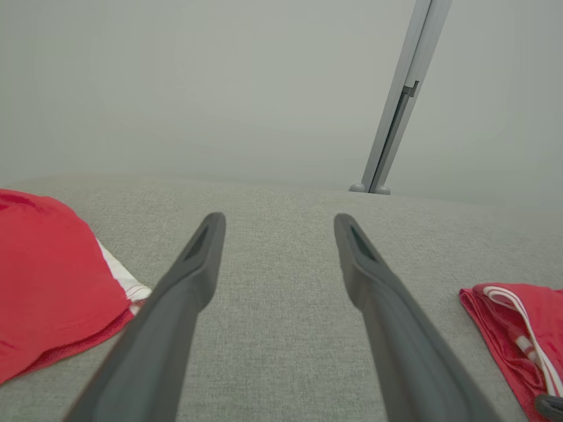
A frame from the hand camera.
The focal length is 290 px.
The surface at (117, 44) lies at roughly 55.9 cm from the camera.
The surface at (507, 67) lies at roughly 58.9 cm from the camera.
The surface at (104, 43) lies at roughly 55.7 cm from the camera.
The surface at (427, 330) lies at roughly 6.3 cm from the camera.
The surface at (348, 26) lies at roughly 54.9 cm from the camera.
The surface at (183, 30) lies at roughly 54.9 cm from the camera.
